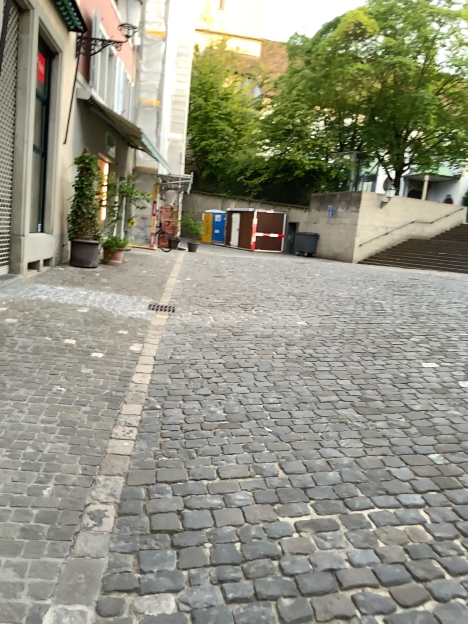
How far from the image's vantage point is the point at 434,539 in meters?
2.38

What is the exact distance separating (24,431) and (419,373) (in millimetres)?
3447

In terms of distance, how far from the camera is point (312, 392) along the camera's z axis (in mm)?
4188

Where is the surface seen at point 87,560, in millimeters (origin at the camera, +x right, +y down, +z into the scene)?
(-607, 1032, 2133)

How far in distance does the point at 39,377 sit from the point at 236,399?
1.51 meters

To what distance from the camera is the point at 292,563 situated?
7.18 feet

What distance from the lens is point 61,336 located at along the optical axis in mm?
4988

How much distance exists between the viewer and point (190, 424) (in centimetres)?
348

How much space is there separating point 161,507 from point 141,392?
148 cm

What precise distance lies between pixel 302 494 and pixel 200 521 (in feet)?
1.89

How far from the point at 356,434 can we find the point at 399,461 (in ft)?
1.30

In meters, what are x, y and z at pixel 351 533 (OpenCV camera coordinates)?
(0.54, 1.03, 2.39)

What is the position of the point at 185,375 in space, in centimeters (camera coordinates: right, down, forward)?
(-43, 56, 444)

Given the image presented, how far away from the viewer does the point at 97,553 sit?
2.18 metres

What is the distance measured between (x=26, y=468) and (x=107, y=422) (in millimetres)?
718

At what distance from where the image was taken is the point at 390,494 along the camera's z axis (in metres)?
2.73

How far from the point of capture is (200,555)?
2.22m

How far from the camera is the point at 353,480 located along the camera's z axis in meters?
2.86
